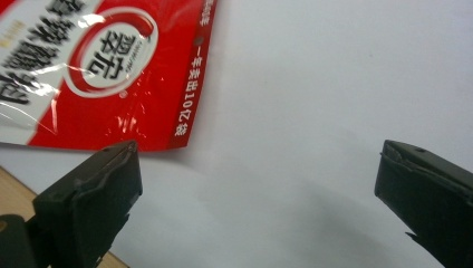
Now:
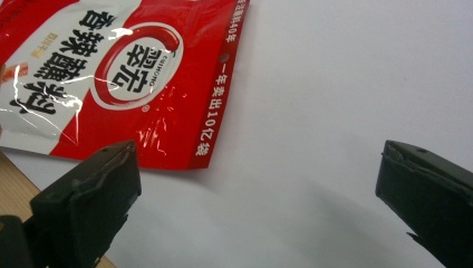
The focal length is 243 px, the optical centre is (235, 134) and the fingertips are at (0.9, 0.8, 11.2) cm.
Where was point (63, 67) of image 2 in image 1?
[32, 56]
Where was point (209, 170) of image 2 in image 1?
[188, 148]
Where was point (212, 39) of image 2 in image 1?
[186, 23]
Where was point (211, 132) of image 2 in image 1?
[189, 113]
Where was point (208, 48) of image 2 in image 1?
[182, 32]
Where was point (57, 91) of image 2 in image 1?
[28, 80]
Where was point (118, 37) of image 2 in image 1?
[90, 24]
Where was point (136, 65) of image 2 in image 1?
[110, 52]
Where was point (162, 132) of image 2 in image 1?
[141, 116]
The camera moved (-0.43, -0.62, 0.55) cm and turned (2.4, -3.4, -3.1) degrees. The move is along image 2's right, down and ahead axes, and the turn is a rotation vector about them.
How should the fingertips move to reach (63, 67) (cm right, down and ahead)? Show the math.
Match in image 1: (32, 56)
Lens distortion: small
Without the rotation = (32, 56) rotated by (-2.4, 3.4, 3.1) degrees = (62, 60)
Disparity in y = 60 − 67 = -7 px, too small to triangulate
Estimated depth ≈ 17.3 cm
Right of the camera ≈ -12.4 cm
Down from the camera ≈ -4.8 cm
Offset = (right, down, depth) − fingertips = (-12.4, -4.8, 17.3) − (0.9, 0.8, 11.2) = (-13.3, -5.6, 6.1) cm
Between the fingers? no
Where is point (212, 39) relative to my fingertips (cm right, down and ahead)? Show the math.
Match in image 1: (186, 23)
Lens distortion: small
Without the rotation = (186, 23) rotated by (-2.4, 3.4, 3.1) degrees = (207, 34)
Disparity in x = 207 − 212 = -5 px, too small to triangulate
Estimated depth ≈ 17.6 cm
Right of the camera = (x − centre x) × depth / focal length = (212 − 235) × 17.6 / 243 = -1.7 cm
Down from the camera = (y − centre y) × depth / focal length = (39 − 134) × 17.6 / 243 = -6.9 cm
Offset = (right, down, depth) − fingertips = (-1.7, -6.9, 17.6) − (0.9, 0.8, 11.2) = (-2.6, -7.7, 6.4) cm
Between the fingers? no
